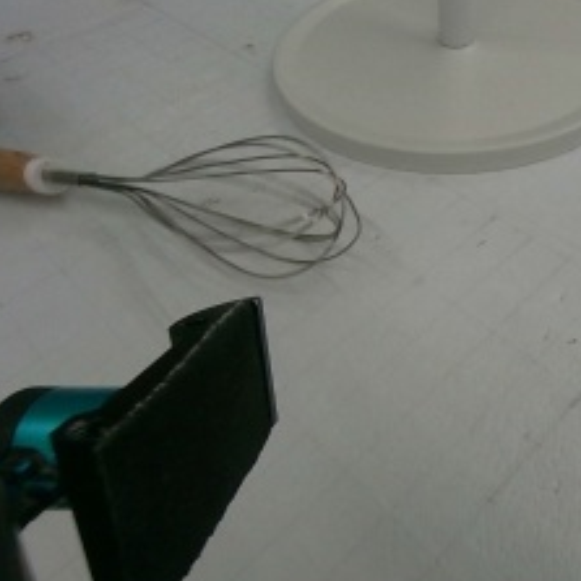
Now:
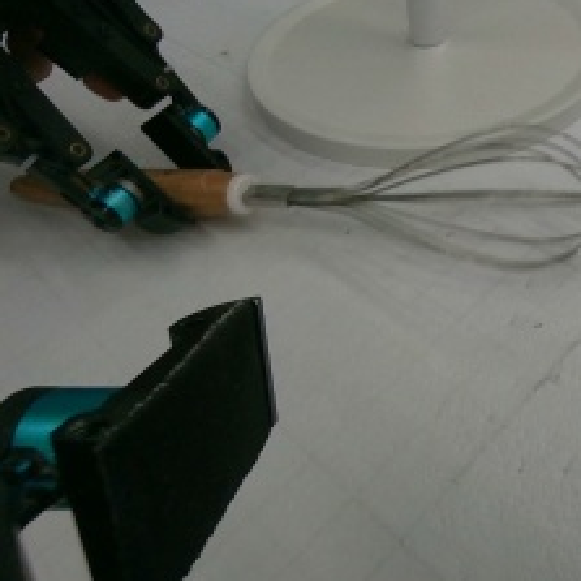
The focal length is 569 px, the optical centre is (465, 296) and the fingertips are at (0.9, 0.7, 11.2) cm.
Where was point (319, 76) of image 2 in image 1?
[346, 75]
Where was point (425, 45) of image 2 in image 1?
[455, 46]
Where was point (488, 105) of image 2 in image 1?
[519, 111]
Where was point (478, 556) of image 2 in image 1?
[515, 578]
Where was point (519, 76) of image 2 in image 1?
[551, 82]
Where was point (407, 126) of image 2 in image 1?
[436, 130]
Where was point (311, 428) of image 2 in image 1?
[344, 441]
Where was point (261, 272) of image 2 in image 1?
[290, 276]
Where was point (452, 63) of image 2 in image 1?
[482, 66]
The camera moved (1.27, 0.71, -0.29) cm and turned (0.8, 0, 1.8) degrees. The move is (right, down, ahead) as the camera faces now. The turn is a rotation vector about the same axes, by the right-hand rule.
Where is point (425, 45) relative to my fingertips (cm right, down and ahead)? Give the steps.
In image 1: (455, 46)
Lens distortion: small
Without the rotation = (455, 46) rotated by (-0.8, 0, -1.8) degrees = (447, 56)
Parallax in x = 447 − 425 = 22 px
Pixels from centre = 447 − 465 = -18 px
Depth = (focal length × move right − pixels from centre × move ahead) / parallax = (569 × 1.27 − (-18) × (-0.29)) / 22 = (722.63 − 5.22) / 22 = 717.41 / 22 = 32.6 cm
Right of the camera = (x − centre x) × depth / focal length = (425 − 465) × 32.6 / 569 = -2.3 cm
Down from the camera = (y − centre y) × depth / focal length = (45 − 296) × 32.6 / 569 = -14.4 cm
Offset = (right, down, depth) − fingertips = (-2.3, -14.4, 32.6) − (0.9, 0.7, 11.2) = (-3.2, -15.1, 21.4) cm
Between the fingers? no
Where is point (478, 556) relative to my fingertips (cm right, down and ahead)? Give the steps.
In image 1: (515, 578)
Lens distortion: small
Without the rotation = (515, 578) rotated by (-0.8, 0, -1.8) degrees = (524, 586)
Parallax in x = 524 − 478 = 46 px
Pixels from centre = 524 − 465 = 59 px
Depth = (focal length × move right − pixels from centre × move ahead) / parallax = (569 × 1.27 − 59 × (-0.29)) / 46 = (722.63 − (-17.11)) / 46 = 739.74 / 46 = 16.1 cm
Right of the camera = (x − centre x) × depth / focal length = (478 − 465) × 16.1 / 569 = 0.4 cm
Down from the camera = (y − centre y) × depth / focal length = (556 − 296) × 16.1 / 569 = 7.4 cm
Offset = (right, down, depth) − fingertips = (0.4, 7.4, 16.1) − (0.9, 0.7, 11.2) = (-0.5, 6.7, 4.9) cm
Between the fingers? no
